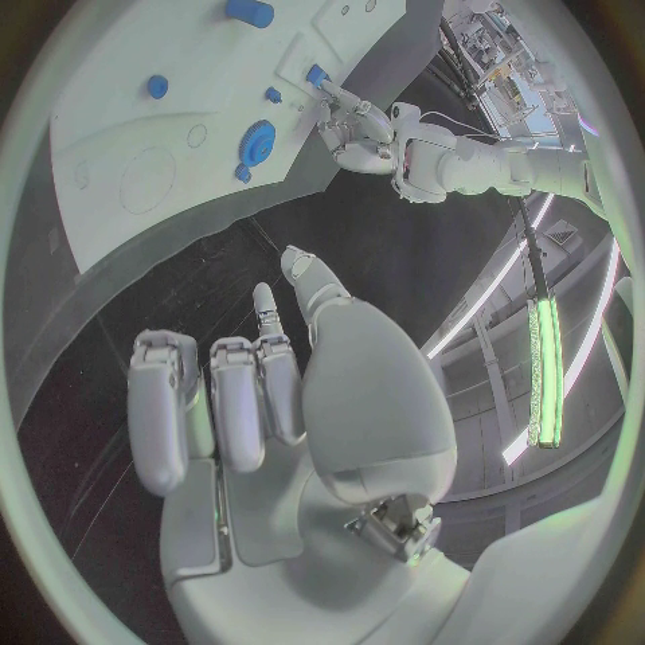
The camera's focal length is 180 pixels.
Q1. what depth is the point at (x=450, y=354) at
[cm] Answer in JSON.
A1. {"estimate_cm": 232}

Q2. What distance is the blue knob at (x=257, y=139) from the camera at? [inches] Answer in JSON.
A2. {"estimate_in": 8}

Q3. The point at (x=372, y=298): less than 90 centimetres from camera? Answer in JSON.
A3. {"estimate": false}

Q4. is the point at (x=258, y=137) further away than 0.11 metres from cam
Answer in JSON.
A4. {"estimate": true}

